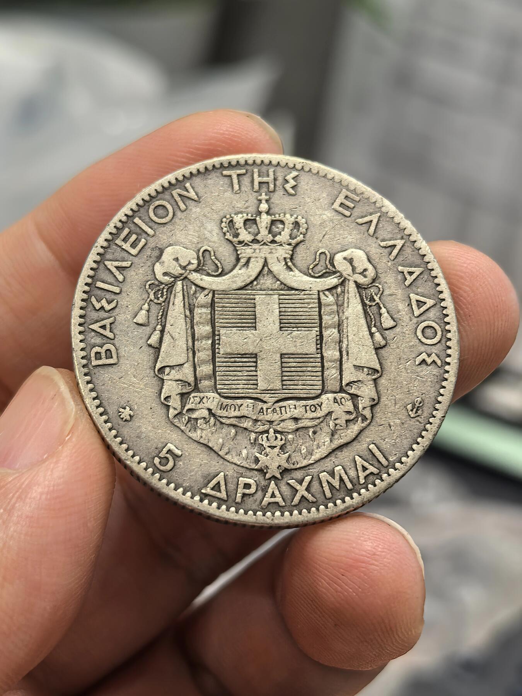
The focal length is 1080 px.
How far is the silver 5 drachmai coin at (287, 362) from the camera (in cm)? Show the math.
Opposite edges: (71, 341), (458, 341)
True span ≈ 3.7 cm
Apparent span = 458 − 71 = 387 px
Distance from the camera = focal length × true span / apparent span = 1080 × 3.7 / 387 = 10.3 cm
